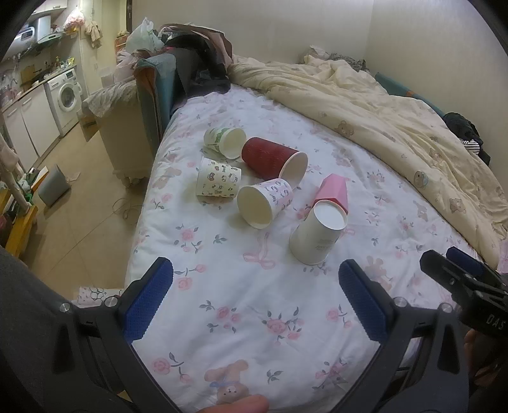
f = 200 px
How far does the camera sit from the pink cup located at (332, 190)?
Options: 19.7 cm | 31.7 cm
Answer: 31.7 cm
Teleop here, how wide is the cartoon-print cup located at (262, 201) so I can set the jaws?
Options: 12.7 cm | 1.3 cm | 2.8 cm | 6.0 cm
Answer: 6.0 cm
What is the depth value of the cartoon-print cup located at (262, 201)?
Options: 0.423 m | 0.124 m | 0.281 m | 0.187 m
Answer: 0.281 m
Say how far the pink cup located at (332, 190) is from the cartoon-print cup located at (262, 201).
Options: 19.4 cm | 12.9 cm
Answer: 12.9 cm
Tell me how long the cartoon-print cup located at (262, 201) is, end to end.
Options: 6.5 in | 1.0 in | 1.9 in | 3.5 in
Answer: 3.5 in
